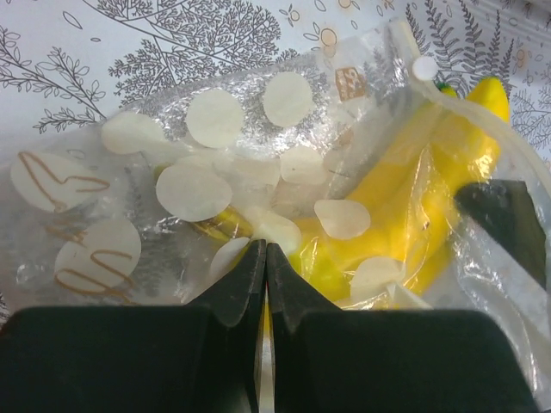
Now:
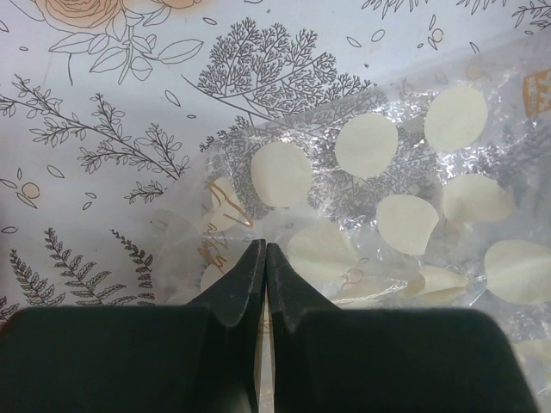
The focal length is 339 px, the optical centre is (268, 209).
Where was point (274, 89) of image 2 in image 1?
[175, 13]
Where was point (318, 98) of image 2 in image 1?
[217, 22]
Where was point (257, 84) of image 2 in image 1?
[158, 8]
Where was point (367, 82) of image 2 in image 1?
[259, 8]
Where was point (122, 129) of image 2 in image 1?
[20, 53]
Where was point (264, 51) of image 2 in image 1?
out of view
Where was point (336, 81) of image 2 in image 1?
[231, 6]
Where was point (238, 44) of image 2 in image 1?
out of view
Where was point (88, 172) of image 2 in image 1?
out of view
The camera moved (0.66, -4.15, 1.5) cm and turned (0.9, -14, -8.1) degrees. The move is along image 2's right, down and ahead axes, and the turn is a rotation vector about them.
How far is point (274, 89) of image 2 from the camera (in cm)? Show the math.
Same point in image 1: (175, 13)
Lens distortion: small
Corrected for the turn = (175, 13) rotated by (-0.9, 14, 8.1) degrees = (287, 20)
Parallax in y = 20 - 89 = -69 px
Pixels from centre = 20 - 209 = -189 px
Depth = (focal length · move down - pixels from centre · move ahead) / parallax = (339 · (-4.15) - (-189) · 1.5) / (-69) = (-1406.85 - (-283.5)) / (-69) = -1123.35 / (-69) = 16.3 cm
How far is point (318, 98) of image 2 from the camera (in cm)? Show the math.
Same point in image 1: (217, 22)
Lens distortion: small
Corrected for the turn = (217, 22) rotated by (-0.9, 14, 8.1) degrees = (326, 29)
Parallax in y = 29 - 98 = -69 px
Pixels from centre = 29 - 209 = -180 px
Depth = (focal length · move down - pixels from centre · move ahead) / parallax = (339 · (-4.15) - (-180) · 1.5) / (-69) = (-1406.85 - (-270)) / (-69) = -1136.85 / (-69) = 16.5 cm
